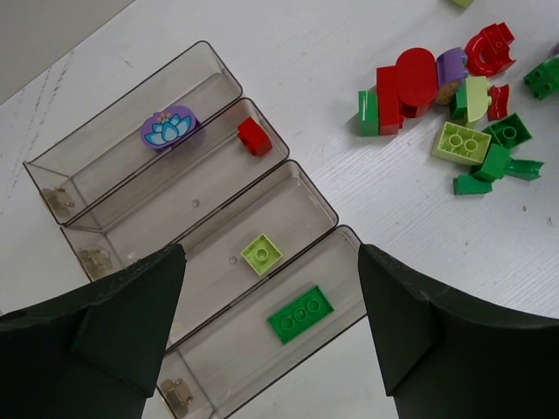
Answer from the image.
[request] If the arms must not cross, with one working from the image's left and the other from its right, which object goes to the left arm, the dark green lego at <311, 307> or the purple lego at <451, 63>? Answer in JSON.
[reply] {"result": "the dark green lego"}
[request] Would the claim 'the dark green lego at <311, 307> sits to the left of the purple lego at <451, 63> from the camera's view' be accurate? Answer in JSON.
[reply] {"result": "yes"}
